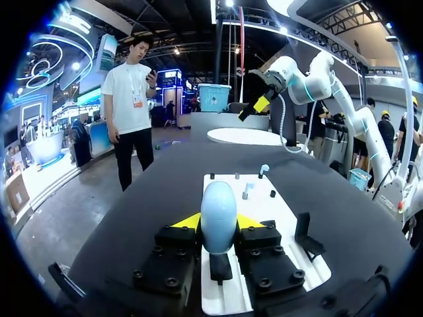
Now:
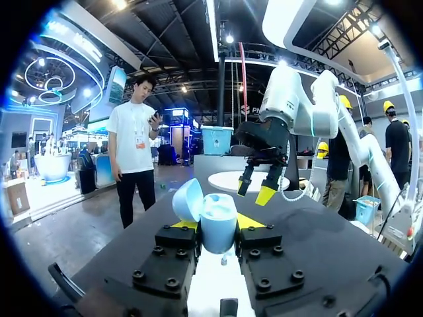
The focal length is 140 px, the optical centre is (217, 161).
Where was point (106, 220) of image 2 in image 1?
[105, 187]
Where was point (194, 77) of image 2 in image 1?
[188, 39]
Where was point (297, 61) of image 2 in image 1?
[299, 30]
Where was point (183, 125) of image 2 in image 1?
[176, 87]
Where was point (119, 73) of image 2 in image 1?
[109, 40]
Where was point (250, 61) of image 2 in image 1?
[250, 25]
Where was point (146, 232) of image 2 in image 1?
[158, 178]
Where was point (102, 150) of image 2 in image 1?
[95, 119]
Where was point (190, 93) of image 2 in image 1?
[183, 55]
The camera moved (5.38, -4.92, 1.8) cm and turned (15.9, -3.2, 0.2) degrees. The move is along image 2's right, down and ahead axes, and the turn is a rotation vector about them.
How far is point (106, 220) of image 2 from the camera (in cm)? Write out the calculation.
In image 1: (105, 187)
Lens distortion: too large to triangulate
Depth ≈ 125.1 cm
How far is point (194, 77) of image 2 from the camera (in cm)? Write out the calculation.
In image 1: (188, 39)
Lens distortion: too large to triangulate
Depth ≈ 466.1 cm
